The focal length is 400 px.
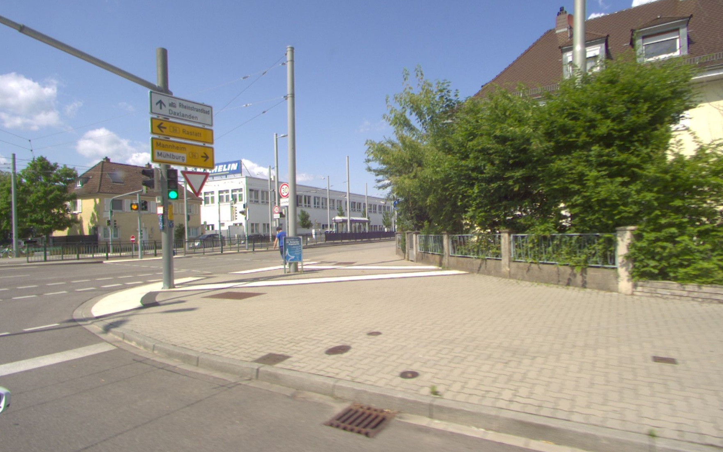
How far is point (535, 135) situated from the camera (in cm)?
818

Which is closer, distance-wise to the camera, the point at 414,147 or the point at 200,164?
the point at 200,164

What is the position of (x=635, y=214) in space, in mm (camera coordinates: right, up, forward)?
(5145, 209, 7486)

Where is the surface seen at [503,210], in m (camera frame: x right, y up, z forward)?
(3.68, 0.38, 10.43)

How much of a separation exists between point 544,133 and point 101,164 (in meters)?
51.8

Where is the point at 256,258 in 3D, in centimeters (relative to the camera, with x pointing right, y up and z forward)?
(-589, -177, 2274)

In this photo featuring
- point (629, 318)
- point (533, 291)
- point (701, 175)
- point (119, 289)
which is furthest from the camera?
point (119, 289)

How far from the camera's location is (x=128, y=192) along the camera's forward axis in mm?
45371

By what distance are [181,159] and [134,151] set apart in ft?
3.69

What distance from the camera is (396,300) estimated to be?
805cm

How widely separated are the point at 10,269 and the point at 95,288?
23.8 feet

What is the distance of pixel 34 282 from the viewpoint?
12.6m

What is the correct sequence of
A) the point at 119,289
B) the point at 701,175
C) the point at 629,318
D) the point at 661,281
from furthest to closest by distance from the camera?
the point at 119,289 → the point at 661,281 → the point at 701,175 → the point at 629,318

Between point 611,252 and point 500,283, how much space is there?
2.57 m

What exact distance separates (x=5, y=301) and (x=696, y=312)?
1378 centimetres

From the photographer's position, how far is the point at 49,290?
1127 cm

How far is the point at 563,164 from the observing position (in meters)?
8.32

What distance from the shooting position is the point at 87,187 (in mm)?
44475

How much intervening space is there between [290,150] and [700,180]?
1160 centimetres

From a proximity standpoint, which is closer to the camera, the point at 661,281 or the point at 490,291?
the point at 661,281

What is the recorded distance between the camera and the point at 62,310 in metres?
8.57

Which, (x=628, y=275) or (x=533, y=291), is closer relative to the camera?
(x=628, y=275)

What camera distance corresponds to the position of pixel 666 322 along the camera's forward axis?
550 centimetres
